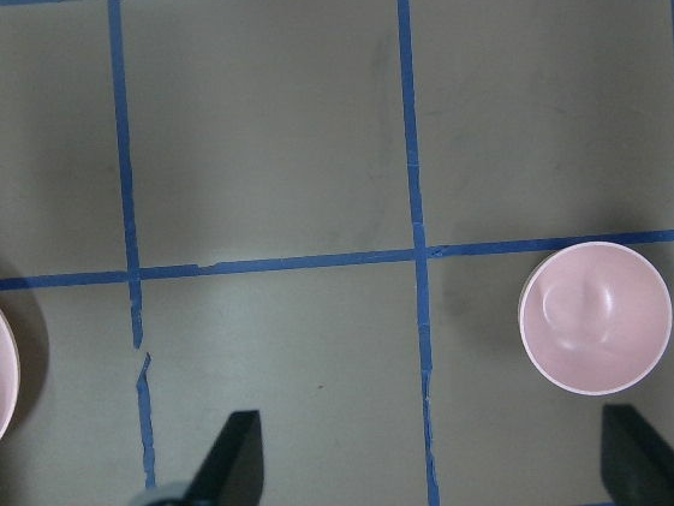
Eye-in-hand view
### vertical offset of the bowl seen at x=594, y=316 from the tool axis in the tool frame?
Shift 5.8 centimeters down.

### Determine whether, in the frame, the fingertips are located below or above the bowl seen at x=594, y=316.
The fingertips appear below the bowl seen at x=594, y=316 in the frame.

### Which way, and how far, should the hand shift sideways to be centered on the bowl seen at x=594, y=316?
For the bowl seen at x=594, y=316: 16.2 centimeters right.

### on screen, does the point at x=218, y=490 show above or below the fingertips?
The point at x=218, y=490 appears below the fingertips in the picture.

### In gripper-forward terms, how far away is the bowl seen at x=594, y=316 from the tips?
Still 31.3 centimeters.

